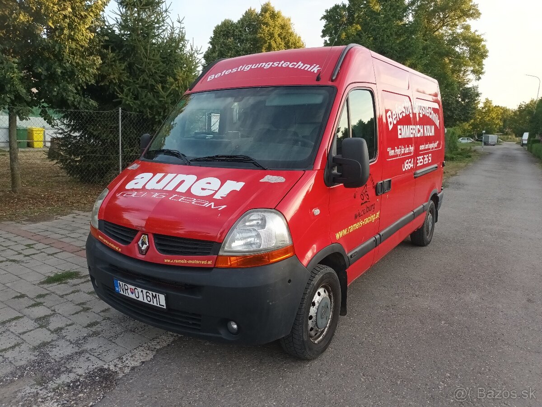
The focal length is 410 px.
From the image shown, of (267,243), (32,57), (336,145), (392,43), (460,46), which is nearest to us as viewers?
(267,243)

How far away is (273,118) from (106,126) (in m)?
7.53

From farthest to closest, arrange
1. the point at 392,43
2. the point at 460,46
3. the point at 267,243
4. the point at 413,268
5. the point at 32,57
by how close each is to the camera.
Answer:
the point at 460,46 → the point at 392,43 → the point at 32,57 → the point at 413,268 → the point at 267,243

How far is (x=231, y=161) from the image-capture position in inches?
125

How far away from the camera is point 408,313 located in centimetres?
408

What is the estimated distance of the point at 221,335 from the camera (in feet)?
8.87

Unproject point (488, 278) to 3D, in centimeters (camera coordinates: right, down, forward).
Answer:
(272, 94, 513)

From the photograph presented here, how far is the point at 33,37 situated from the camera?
7512 millimetres

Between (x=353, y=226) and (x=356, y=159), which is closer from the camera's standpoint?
(x=356, y=159)

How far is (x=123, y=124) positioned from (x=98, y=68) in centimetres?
134

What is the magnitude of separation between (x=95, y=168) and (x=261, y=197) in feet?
28.2

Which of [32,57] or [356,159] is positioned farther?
[32,57]

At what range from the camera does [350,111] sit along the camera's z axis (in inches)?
137

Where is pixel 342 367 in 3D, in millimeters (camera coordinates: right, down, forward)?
(540, 1235, 3100)

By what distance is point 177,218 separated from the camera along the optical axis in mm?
2730

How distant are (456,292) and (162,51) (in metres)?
8.24

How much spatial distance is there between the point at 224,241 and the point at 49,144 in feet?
41.9

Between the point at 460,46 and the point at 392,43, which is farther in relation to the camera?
the point at 460,46

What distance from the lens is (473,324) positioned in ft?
12.7

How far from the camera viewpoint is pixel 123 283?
2949 millimetres

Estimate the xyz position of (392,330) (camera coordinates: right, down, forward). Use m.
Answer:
(1.10, 1.14, 3.70)

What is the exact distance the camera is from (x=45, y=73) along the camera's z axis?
7809 millimetres

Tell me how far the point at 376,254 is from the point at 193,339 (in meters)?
1.97
